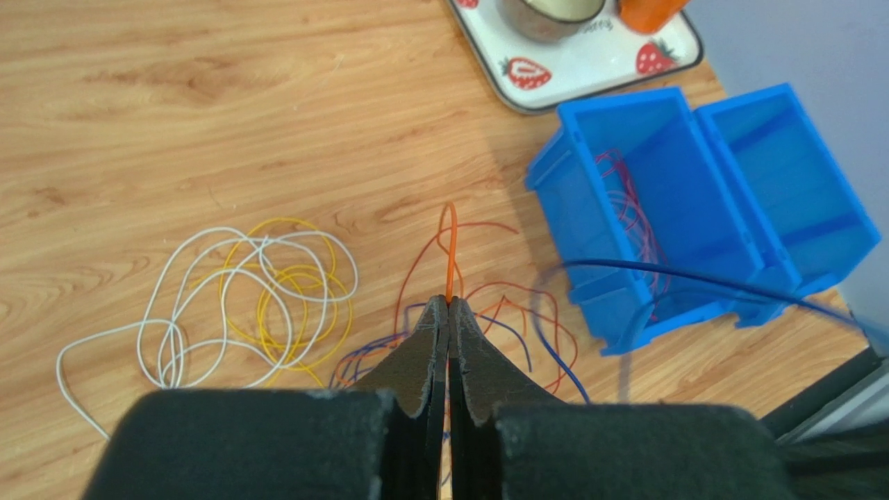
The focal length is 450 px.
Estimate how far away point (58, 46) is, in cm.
42.2
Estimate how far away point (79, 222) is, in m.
0.385
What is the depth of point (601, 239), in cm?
42.0
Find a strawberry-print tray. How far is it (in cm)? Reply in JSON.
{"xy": [609, 57], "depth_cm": 60.4}
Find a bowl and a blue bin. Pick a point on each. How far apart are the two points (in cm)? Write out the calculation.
Bowl: pixel (551, 25), depth ≈ 52.1 cm
Blue bin: pixel (816, 235), depth ≈ 53.2 cm
Difference in the image plane ≈ 40.2 cm
Depth difference = 53.2 - 52.1 = 1.1 cm
Total distance = √(difference in the image plane² + depth difference²) = √(40.2² + 1.1²) = 40.2 cm
